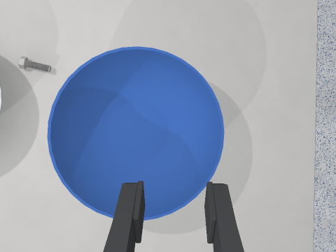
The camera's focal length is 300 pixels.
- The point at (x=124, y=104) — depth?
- I'd estimate 0.373 m.
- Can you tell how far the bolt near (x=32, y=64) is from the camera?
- Around 0.354 m.
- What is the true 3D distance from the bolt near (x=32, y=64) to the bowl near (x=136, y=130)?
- The distance is about 0.141 m.
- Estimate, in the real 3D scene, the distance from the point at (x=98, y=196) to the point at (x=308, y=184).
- 0.284 m or so.
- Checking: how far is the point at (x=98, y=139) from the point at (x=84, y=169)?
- 0.041 m
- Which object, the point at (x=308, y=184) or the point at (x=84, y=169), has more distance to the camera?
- the point at (x=308, y=184)
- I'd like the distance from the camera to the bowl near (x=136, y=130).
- I'd say 0.376 m.
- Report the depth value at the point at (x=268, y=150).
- 0.402 m from the camera.
